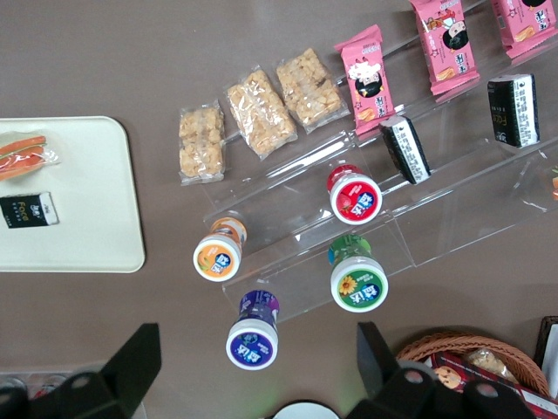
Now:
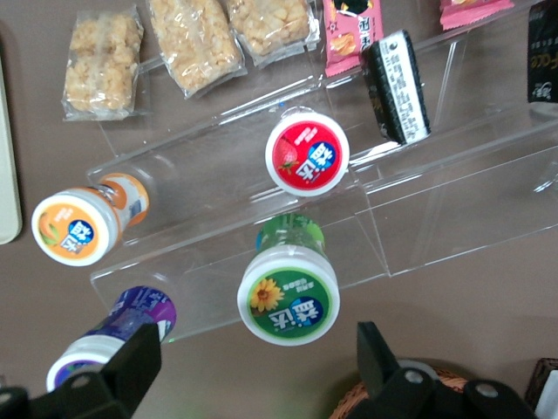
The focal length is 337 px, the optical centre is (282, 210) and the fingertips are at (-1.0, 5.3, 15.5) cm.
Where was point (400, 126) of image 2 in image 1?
[411, 173]
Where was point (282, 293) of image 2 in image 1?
[356, 283]
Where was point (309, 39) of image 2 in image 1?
[342, 113]
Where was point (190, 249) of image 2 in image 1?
[284, 262]
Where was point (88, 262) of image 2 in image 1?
[227, 278]
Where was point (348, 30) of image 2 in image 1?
[368, 106]
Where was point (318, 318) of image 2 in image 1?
[377, 294]
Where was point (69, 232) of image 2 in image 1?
[215, 261]
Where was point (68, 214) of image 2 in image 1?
[215, 250]
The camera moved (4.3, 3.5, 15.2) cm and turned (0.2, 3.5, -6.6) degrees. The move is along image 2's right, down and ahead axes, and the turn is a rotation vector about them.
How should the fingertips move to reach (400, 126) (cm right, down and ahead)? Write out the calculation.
Same point in image 1: (411, 173)
Lens distortion: small
With the camera's turn undone = (411, 173) rotated by (-0.2, -3.5, 6.6) degrees = (391, 189)
Shift in y = 189 - 126 = 63 px
Pixels from centre = 189 - 210 = -21 px
Depth = (focal length · move down - pixels from centre · move ahead) / shift = (337 · 3.5 - (-21) · 15.2) / 63 = (1179.5 - (-319.2)) / 63 = 1498.7 / 63 = 23.8 cm
Right of the camera = (x - centre x) · depth / focal length = (400 - 282) · 23.8 / 337 = 8.3 cm
Down from the camera = (y - centre y) · depth / focal length = (126 - 210) · 23.8 / 337 = -5.9 cm
Offset = (right, down, depth) - fingertips = (8.3, -5.9, 23.8) - (-1.0, 5.3, 15.5) = (9.3, -11.2, 8.3) cm
Between the fingers? no
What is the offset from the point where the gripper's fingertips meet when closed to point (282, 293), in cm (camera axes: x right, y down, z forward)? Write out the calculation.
Same point in image 1: (356, 283)
Lens distortion: small
With the camera's turn undone = (356, 283) rotated by (-0.2, -3.5, 6.6) degrees = (326, 290)
Shift in x = 326 - 282 = 44 px
Pixels from centre = 326 - 282 = 44 px
Depth = (focal length · move right - pixels from centre · move ahead) / shift = (337 · 4.3 - 44 · 15.2) / 44 = (1449.1 - 668.8) / 44 = 780.3 / 44 = 17.7 cm
Right of the camera = (x - centre x) · depth / focal length = (282 - 282) · 17.7 / 337 = 0.0 cm
Down from the camera = (y - centre y) · depth / focal length = (293 - 210) · 17.7 / 337 = 4.4 cm
Offset = (right, down, depth) - fingertips = (0.0, 4.4, 17.7) - (-1.0, 5.3, 15.5) = (1.0, -0.9, 2.2) cm
Between the fingers? no
